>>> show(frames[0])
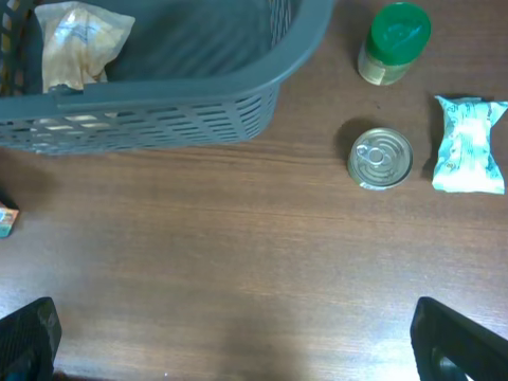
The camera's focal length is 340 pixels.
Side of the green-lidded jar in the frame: right.
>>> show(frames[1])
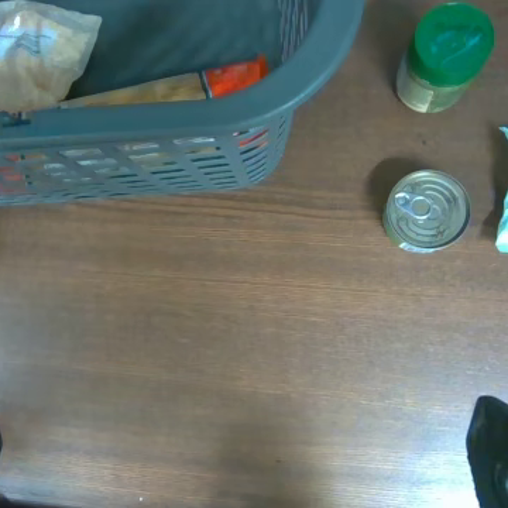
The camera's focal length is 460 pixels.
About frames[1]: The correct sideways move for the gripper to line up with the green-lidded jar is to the right.
